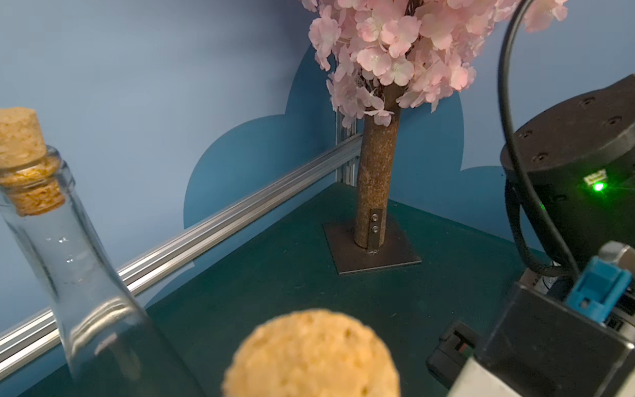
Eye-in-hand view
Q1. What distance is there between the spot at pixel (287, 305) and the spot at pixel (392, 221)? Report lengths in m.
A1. 0.270 meters

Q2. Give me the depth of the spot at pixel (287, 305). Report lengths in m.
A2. 0.500 meters

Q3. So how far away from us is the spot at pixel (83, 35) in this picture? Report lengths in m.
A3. 0.376 meters

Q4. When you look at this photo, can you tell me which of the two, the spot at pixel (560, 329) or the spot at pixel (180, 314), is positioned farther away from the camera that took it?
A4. the spot at pixel (180, 314)

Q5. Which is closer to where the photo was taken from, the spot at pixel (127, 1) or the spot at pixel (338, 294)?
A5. the spot at pixel (127, 1)

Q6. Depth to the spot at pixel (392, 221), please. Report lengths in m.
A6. 0.663 meters

